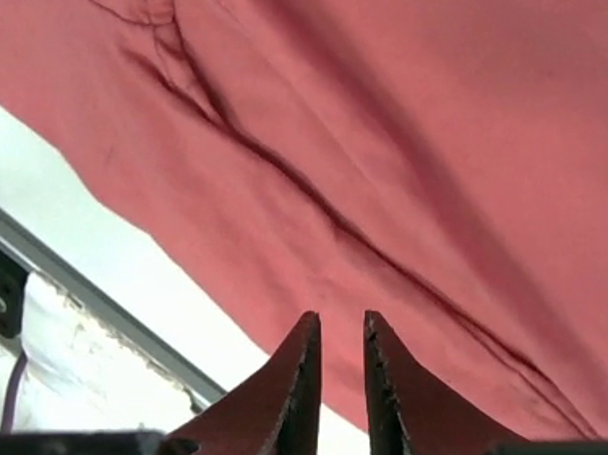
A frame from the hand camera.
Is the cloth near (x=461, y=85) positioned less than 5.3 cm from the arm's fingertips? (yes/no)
No
